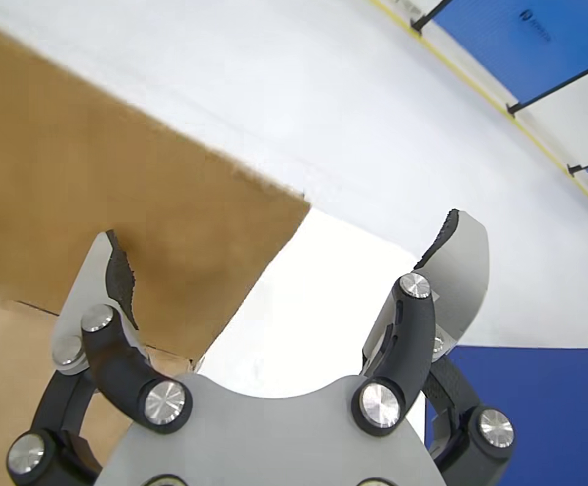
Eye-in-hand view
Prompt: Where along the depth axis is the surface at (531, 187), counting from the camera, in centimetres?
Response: About 262.4 cm from the camera.

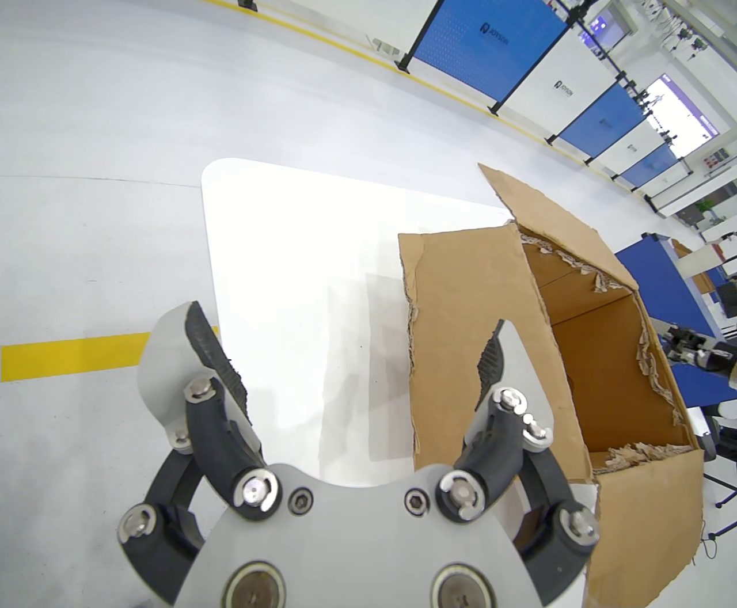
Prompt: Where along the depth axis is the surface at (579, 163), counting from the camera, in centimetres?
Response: About 396.9 cm from the camera.

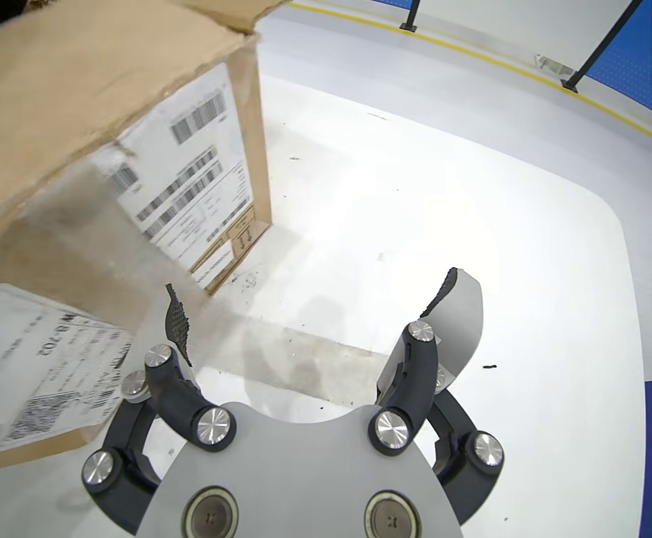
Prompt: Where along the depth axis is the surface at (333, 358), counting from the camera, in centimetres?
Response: About 20.8 cm from the camera.

